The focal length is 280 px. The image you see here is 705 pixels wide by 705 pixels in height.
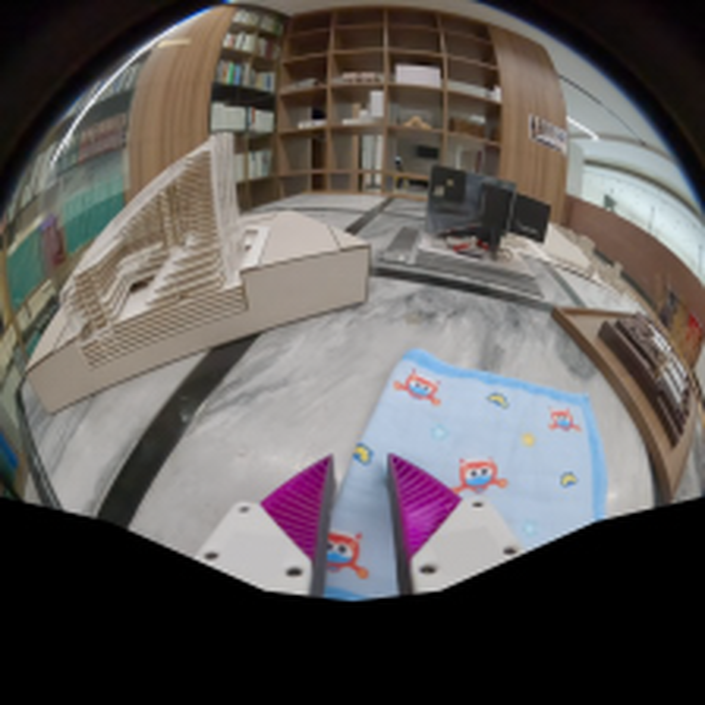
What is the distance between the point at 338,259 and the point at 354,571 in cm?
32.3

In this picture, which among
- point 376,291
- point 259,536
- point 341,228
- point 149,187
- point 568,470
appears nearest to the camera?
point 259,536

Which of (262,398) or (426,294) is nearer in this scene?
(262,398)

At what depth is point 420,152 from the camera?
4.07 m

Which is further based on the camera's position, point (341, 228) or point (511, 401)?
point (341, 228)

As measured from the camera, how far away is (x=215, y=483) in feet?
0.59

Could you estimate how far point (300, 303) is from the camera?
1.120 feet

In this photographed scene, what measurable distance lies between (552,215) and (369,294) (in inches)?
103.01

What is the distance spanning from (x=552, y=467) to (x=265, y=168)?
282.6cm

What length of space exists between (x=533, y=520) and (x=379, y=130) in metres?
2.98

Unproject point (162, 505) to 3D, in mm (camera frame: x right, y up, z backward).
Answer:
(-154, -124, -153)

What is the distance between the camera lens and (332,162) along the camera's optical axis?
223.1 centimetres

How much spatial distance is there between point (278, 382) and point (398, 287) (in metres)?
0.26

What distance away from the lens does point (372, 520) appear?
15.7 cm

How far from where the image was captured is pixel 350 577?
123 millimetres

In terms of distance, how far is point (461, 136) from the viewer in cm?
180.1

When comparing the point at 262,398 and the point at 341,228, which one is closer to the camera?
the point at 262,398

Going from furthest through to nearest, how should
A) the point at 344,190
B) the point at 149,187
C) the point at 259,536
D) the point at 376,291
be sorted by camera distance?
1. the point at 344,190
2. the point at 376,291
3. the point at 149,187
4. the point at 259,536

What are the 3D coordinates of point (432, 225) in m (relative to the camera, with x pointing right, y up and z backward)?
(0.216, 0.343, -0.669)

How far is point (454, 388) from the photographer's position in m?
0.26

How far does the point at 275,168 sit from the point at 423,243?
7.997 feet

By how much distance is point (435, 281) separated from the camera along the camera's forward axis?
0.47 meters

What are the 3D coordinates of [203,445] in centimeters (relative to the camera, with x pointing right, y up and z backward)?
(-13.1, -8.2, -20.5)
